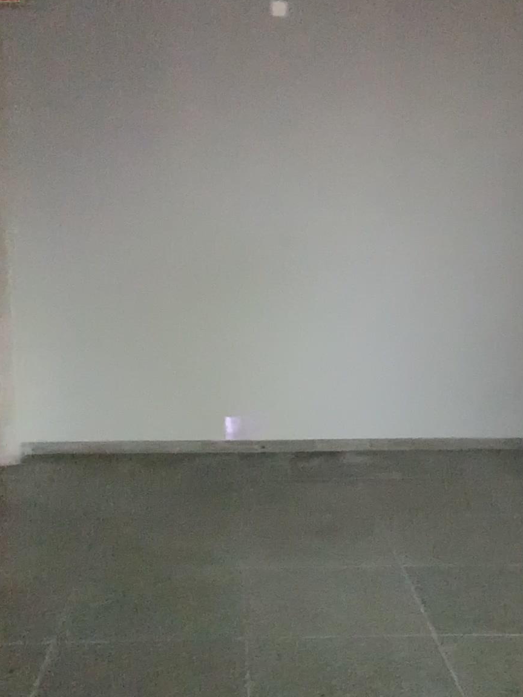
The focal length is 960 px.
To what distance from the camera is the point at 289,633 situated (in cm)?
342

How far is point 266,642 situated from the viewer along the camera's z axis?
3.35 m

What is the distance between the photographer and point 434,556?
417cm

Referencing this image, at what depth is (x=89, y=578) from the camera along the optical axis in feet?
12.9

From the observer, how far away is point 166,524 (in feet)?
15.0

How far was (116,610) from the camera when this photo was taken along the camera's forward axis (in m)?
3.61
